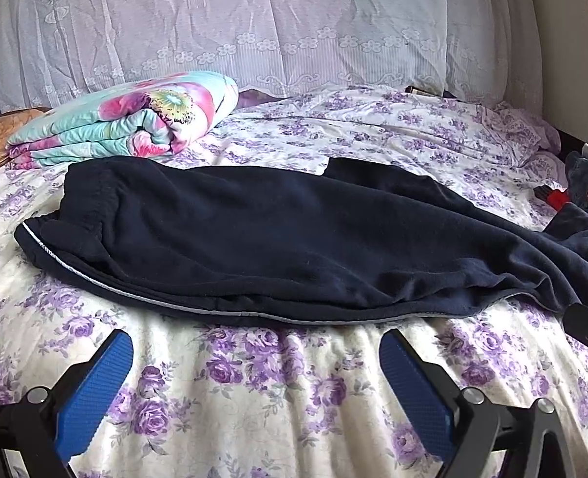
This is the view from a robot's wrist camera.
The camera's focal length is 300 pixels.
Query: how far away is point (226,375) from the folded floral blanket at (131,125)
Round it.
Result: Roughly 0.42m.
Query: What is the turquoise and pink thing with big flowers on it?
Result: A folded blanket
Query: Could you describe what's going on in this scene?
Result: A dark garment is spread out on a bed covered with a purple-flowered sheet, with a folded, brightly coloured blanket behind it. Pale, lacy fabric hangs at the back. Two gripper fingers with blue pads reach in from the bottom of the view.
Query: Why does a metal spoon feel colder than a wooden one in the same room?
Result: Metal conducts heat away from your hand faster than wood does.
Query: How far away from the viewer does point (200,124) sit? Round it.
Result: 0.47m from the camera.
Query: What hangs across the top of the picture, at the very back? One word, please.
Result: Curtain
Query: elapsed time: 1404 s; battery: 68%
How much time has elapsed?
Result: 1404 seconds
